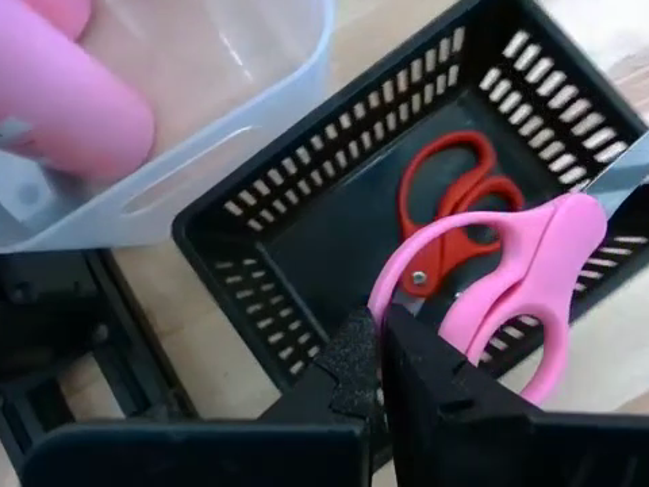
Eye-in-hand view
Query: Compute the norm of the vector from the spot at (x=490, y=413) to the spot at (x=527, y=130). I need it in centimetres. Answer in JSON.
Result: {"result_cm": 16.7}
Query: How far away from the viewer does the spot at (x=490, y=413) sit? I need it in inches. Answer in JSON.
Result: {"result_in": 2.3}
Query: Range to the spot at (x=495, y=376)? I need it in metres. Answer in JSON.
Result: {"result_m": 0.143}
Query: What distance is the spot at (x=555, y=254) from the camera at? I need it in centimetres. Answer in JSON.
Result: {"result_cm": 11.1}
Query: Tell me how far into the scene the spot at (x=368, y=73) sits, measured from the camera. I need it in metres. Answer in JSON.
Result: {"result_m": 0.154}
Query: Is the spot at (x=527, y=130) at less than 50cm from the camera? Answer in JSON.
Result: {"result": true}
